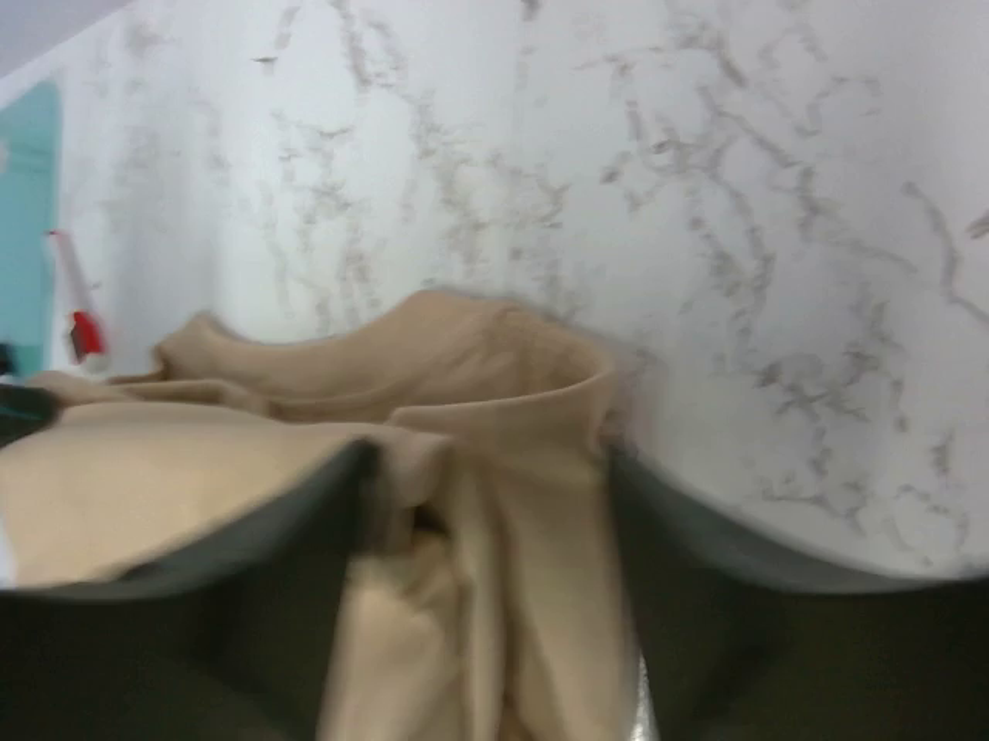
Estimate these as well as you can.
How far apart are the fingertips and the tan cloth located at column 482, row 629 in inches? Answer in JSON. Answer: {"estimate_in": 2.0}
